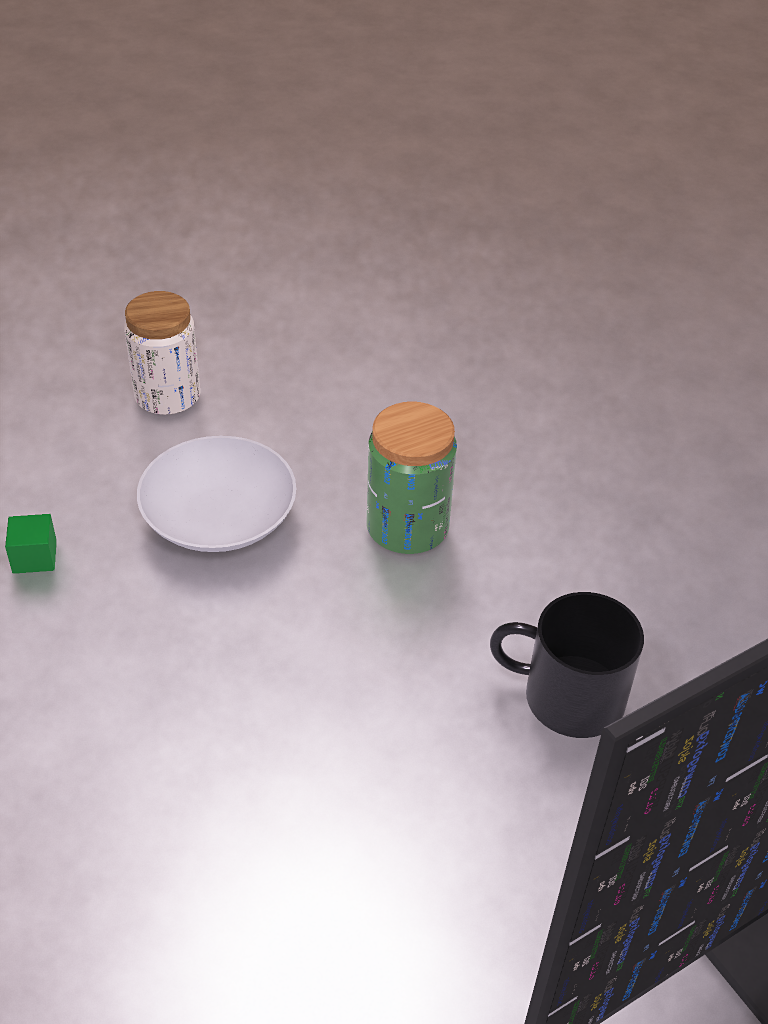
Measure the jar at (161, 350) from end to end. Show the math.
Actual span ≈ 12.6 cm
Opposite edges: (154, 291), (170, 414)
Span in the image = sqrt((170 - 154)^2 + (414 - 291)^2) = 124 px
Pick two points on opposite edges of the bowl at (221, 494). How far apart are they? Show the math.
Actual span ≈ 14.9 cm
Opposite edges: (137, 494), (295, 494)
Span in the image = 295 - 137 = 158 px
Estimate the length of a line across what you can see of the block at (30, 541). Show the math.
Actual span ≈ 5.1 cm
Opposite edges: (29, 515), (32, 571)
Span in the image = sqrt((32 - 29)^2 + (571 - 515)^2) = 56 px
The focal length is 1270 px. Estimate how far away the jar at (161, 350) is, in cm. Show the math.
Distance = focal length * actual span / span in the image = 1270 * 12.6 / 124 = 129.0 cm
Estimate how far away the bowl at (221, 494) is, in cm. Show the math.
Distance = focal length * actual span / span in the image = 1270 * 14.9 / 158 = 119.8 cm
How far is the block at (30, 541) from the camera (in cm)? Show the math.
Distance = focal length * actual span / span in the image = 1270 * 5.1 / 56 = 115.7 cm
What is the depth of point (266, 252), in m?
1.53
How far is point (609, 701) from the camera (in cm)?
102.5
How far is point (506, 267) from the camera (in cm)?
152.2
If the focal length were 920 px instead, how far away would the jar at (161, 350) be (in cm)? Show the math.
Distance = focal length * actual span / span in the image = 920 * 12.6 / 124 = 93.5 cm
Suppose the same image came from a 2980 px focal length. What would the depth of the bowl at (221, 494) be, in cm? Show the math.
Distance = focal length * actual span / span in the image = 2980 * 14.9 / 158 = 281.0 cm
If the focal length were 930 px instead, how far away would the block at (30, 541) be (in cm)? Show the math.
Distance = focal length * actual span / span in the image = 930 * 5.1 / 56 = 84.7 cm
